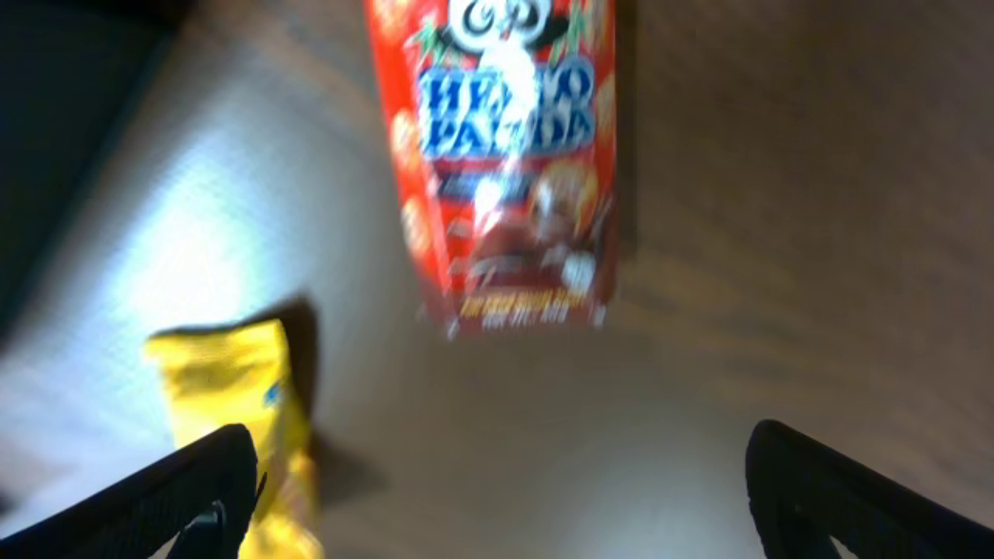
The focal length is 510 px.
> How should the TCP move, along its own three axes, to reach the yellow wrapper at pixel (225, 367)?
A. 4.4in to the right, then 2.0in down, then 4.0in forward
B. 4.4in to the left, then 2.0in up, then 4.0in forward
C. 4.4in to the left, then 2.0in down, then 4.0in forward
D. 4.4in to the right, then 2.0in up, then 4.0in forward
C
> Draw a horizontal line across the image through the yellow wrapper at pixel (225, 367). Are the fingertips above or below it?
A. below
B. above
A
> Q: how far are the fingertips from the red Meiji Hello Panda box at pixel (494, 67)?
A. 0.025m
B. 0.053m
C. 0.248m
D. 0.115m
D
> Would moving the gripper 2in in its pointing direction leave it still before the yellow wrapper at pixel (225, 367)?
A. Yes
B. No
A
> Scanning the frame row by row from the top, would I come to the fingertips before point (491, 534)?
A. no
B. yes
B
